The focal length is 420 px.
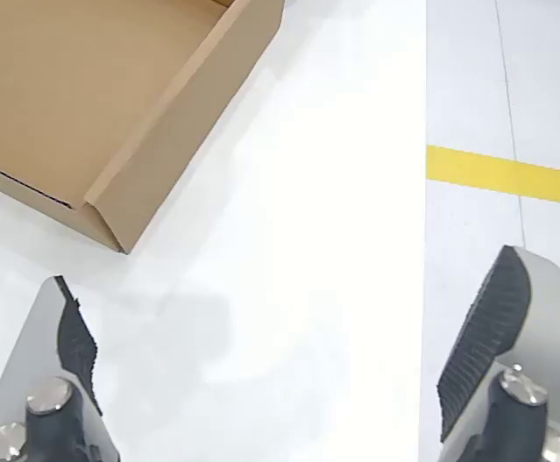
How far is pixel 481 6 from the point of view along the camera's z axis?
1084 mm

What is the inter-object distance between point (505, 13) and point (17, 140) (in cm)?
123.7

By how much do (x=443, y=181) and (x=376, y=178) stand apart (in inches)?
27.14

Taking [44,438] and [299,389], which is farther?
[299,389]

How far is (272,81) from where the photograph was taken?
1.000 ft

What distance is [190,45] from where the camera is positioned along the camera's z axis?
29.9 centimetres

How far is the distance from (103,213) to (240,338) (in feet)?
0.334

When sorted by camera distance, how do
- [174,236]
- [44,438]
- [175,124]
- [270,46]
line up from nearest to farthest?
[44,438]
[175,124]
[174,236]
[270,46]

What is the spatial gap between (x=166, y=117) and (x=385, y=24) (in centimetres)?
22.0

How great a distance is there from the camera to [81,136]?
0.875ft

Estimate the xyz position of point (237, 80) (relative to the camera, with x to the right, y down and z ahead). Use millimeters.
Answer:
(-31, -99, 286)

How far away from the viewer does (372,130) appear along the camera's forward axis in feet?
0.973

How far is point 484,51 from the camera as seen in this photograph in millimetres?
1029

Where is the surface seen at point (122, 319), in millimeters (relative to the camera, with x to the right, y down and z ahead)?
(-90, 52, 237)

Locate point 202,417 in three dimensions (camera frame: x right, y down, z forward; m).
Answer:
(-0.043, 0.101, 0.224)

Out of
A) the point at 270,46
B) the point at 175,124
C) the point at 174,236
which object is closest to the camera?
the point at 175,124

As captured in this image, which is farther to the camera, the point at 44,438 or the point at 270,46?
the point at 270,46

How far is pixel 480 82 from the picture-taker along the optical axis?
0.994m

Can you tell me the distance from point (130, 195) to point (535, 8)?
1.315 meters

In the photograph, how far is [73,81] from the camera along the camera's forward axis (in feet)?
0.914

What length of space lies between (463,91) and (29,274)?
100.1 cm

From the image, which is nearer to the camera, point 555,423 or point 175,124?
point 555,423

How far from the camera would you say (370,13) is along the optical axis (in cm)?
33.9
